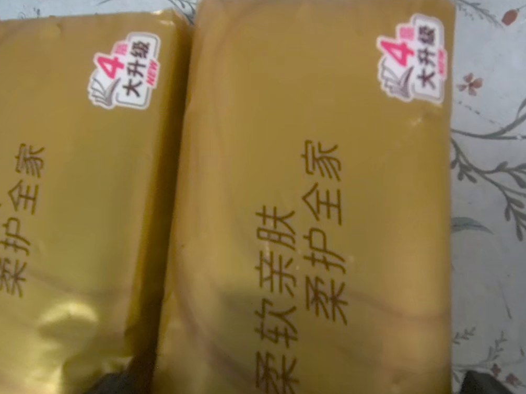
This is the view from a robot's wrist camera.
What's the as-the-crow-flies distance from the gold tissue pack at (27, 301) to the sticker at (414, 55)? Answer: roughly 125 mm
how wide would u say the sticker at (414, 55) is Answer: roughly 19 mm
